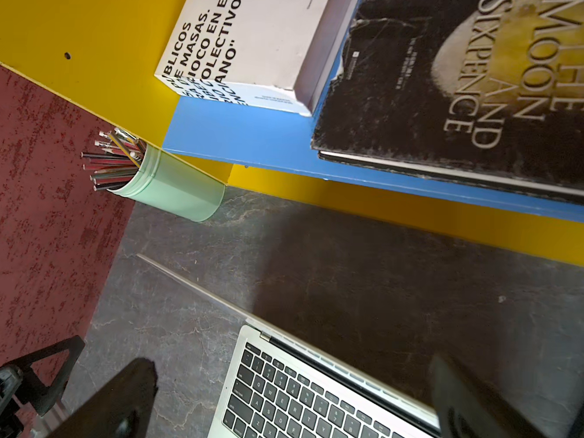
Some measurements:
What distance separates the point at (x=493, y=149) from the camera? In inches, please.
7.1 in.
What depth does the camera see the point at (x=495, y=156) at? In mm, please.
179 mm.
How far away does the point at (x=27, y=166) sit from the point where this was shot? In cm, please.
52.5 cm.
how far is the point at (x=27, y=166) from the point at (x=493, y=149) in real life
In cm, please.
69.8 cm.
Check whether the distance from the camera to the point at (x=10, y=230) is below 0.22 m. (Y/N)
N.
